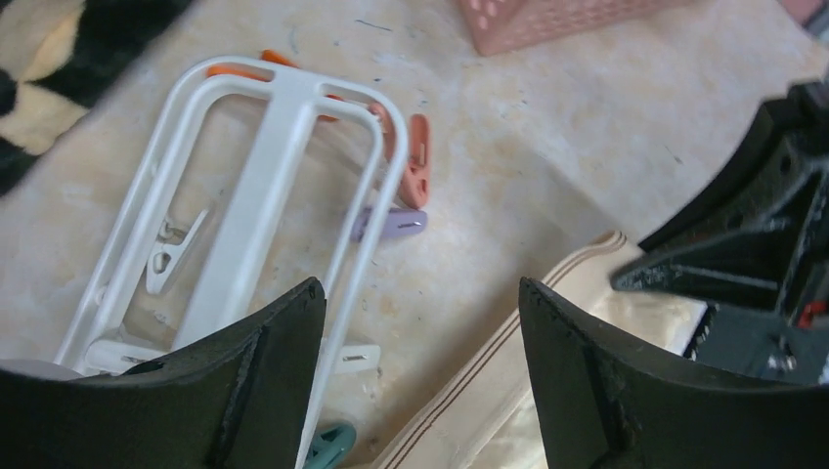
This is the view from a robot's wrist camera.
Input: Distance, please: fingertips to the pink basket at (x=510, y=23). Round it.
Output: 8 in
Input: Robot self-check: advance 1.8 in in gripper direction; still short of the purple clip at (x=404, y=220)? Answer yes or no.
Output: yes
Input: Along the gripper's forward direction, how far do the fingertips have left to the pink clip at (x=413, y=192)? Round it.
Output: 4 in
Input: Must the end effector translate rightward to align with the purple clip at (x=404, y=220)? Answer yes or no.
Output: no
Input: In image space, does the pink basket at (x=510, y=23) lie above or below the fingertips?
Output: above
